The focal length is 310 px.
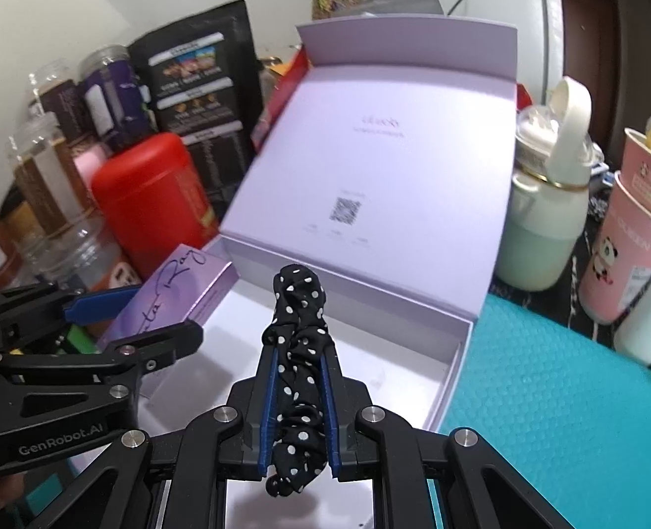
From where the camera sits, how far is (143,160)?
20.7cm

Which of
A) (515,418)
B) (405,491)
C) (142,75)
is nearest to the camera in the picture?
(405,491)

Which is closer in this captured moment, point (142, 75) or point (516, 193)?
point (516, 193)

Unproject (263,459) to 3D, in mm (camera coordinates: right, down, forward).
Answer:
(-14, 46, 60)

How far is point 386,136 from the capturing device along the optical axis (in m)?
0.230

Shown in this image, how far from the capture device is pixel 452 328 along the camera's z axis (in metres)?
0.181

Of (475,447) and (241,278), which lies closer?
(475,447)

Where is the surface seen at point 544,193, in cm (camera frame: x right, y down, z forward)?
(16.9, -5.5, 18.5)

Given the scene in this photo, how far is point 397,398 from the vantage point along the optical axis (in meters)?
0.194

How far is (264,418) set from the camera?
2.83 inches

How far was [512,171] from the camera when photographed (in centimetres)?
18.6

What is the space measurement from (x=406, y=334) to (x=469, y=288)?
60 millimetres

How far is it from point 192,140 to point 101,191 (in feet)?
0.390

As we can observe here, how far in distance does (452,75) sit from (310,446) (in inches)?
11.85

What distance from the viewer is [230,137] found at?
29.1cm

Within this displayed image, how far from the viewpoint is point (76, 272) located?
0.196 meters

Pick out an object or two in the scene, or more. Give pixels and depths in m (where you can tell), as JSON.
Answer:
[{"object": "teal mat", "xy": [577, 407]}, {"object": "black polka-dot scrunchie", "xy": [298, 332], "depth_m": 0.116}, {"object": "pale green kettle", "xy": [548, 214], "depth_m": 0.191}]

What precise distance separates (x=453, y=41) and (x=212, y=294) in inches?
11.31
